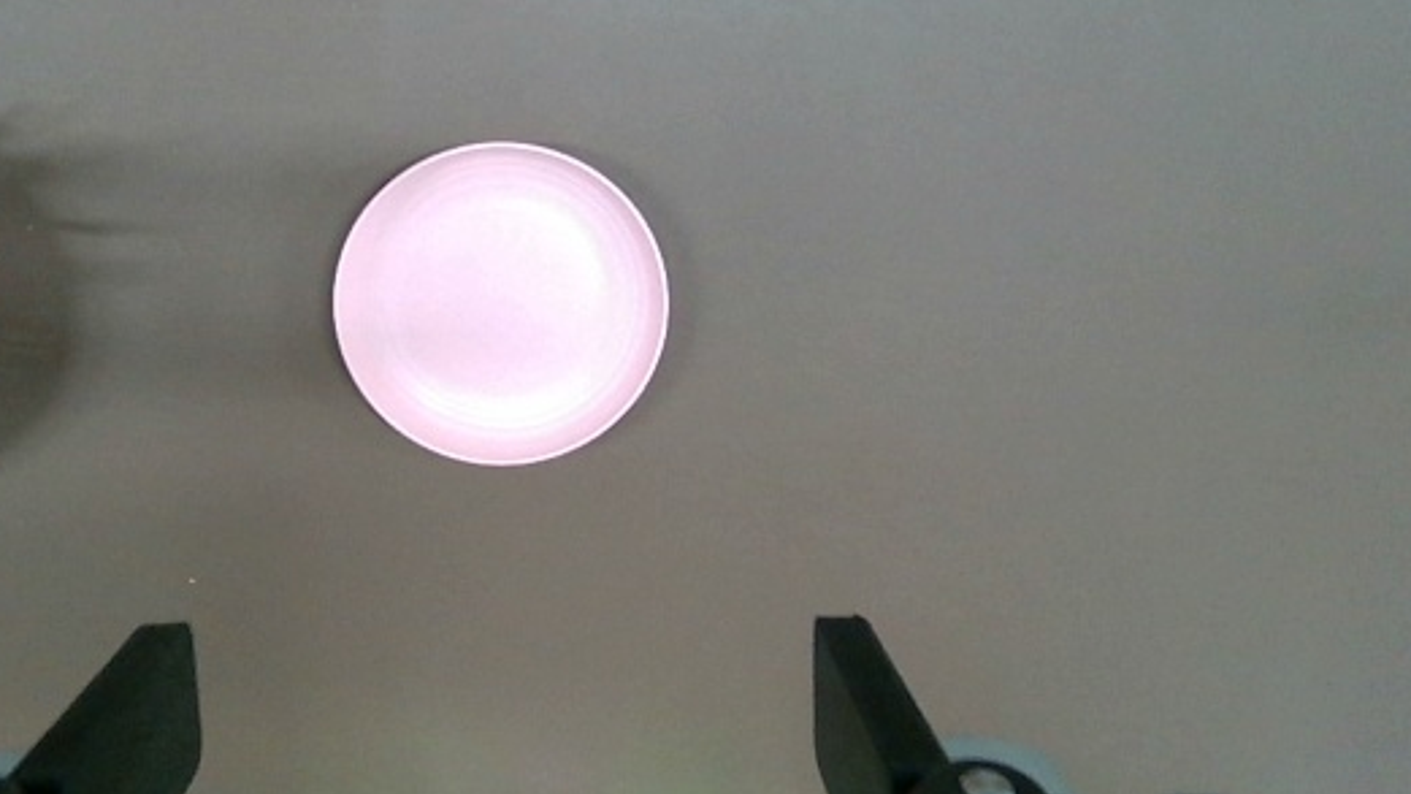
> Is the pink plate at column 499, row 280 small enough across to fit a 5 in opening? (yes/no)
no
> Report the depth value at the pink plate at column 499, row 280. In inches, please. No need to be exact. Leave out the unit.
25
